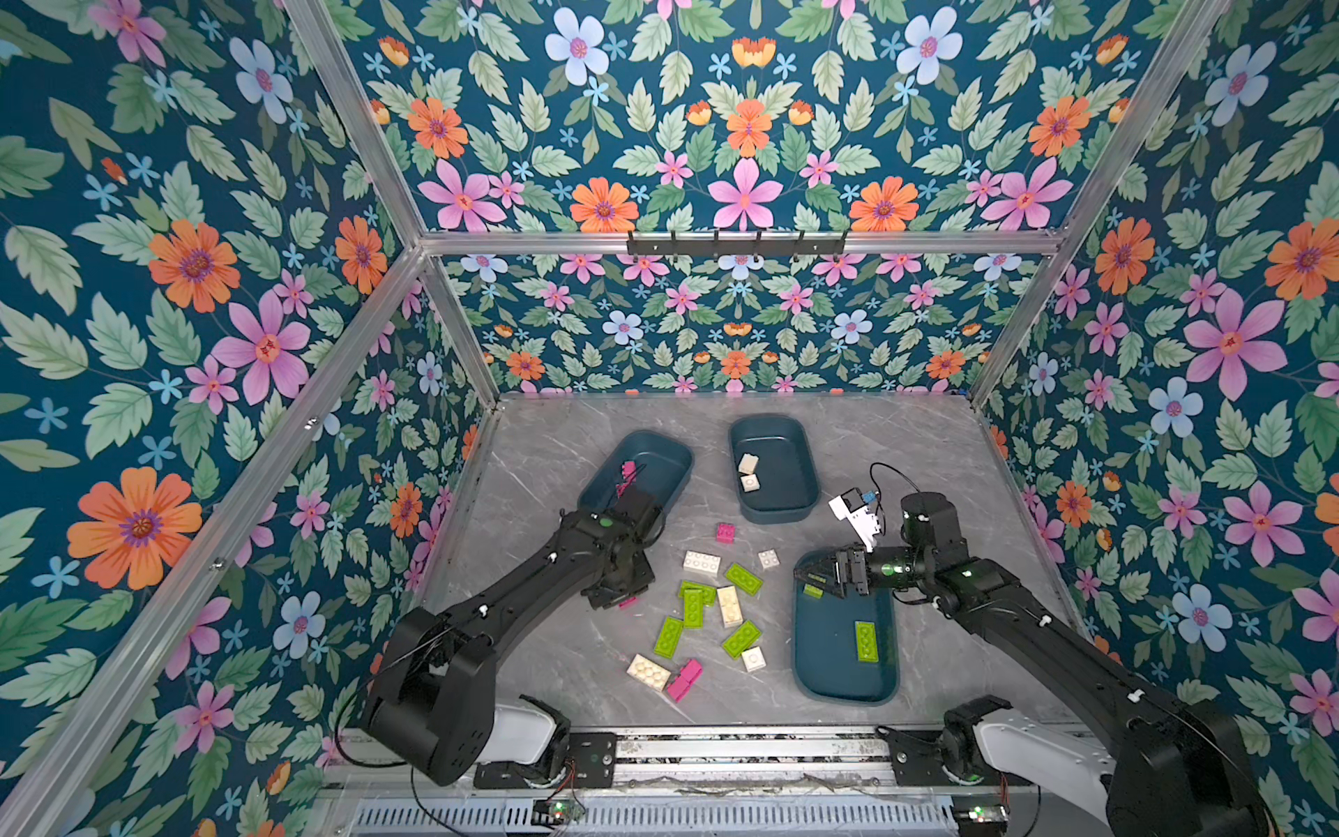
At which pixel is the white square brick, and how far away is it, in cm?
(748, 462), 108.0 cm
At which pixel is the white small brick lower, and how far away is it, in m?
(754, 659), 0.840 m
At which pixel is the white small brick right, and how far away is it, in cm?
(768, 559), 94.8 cm
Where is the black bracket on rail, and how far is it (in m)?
(672, 246), 0.934 m
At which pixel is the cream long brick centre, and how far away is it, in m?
(729, 605), 0.897 m
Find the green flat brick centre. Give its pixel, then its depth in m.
(709, 594), 0.912 m
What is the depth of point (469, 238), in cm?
94.0
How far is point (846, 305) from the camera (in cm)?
107.1
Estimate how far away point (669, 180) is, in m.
0.866
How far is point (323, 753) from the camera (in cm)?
74.2
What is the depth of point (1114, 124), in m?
0.809
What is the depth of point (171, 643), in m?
0.500
